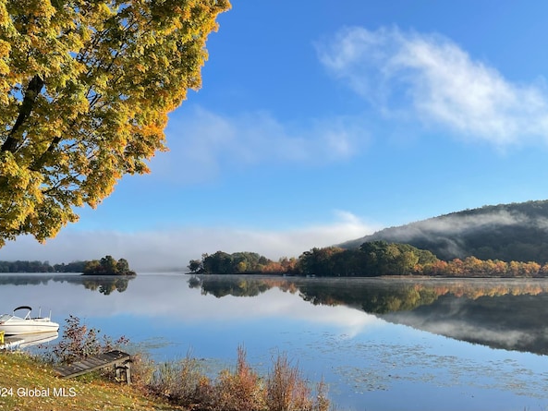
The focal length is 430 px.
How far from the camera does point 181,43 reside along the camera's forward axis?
1099cm

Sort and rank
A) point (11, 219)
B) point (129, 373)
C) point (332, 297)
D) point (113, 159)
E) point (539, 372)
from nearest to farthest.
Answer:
point (11, 219) < point (113, 159) < point (129, 373) < point (539, 372) < point (332, 297)

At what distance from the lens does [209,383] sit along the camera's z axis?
13135 mm

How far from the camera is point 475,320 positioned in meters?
34.6

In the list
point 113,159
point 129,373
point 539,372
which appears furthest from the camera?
point 539,372

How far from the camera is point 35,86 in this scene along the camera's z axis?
9.27 meters

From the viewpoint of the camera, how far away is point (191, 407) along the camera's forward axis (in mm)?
11987

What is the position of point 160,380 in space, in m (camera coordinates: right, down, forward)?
(-3.88, 5.99, 14.67)

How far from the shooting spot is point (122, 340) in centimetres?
1799

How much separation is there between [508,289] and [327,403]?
247 feet

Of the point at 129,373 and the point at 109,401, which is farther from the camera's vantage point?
the point at 129,373

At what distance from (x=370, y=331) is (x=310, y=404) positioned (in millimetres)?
19176

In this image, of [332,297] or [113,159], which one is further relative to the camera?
[332,297]

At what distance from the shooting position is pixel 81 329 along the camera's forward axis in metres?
17.0

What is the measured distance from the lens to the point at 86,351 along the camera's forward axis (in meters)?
16.3

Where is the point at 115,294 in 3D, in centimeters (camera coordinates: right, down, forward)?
(-2419, 1350, 6540)

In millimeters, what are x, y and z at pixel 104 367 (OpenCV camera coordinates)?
(-5380, 5144, 13670)

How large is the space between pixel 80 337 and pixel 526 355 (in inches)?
822

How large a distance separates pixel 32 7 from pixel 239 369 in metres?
10.00

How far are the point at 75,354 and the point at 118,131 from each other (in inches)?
424

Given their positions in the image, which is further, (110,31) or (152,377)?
(152,377)

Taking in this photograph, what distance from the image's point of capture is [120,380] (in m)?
14.1

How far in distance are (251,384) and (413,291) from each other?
211ft
